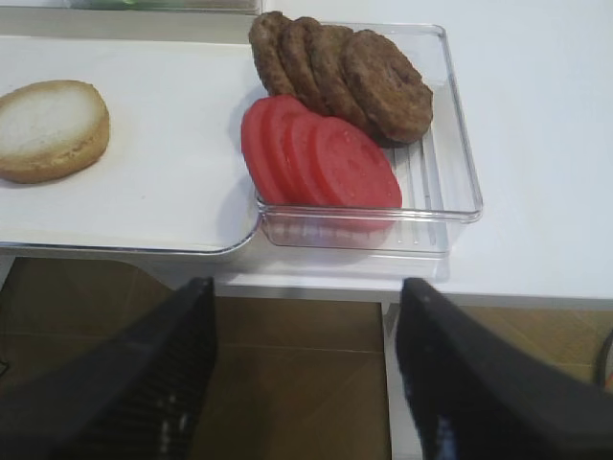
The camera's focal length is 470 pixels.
Prompt: Current distance from fingertips to the tomato tub located at (450, 144)? (in cm) Leave out the unit.
Response: 27.9

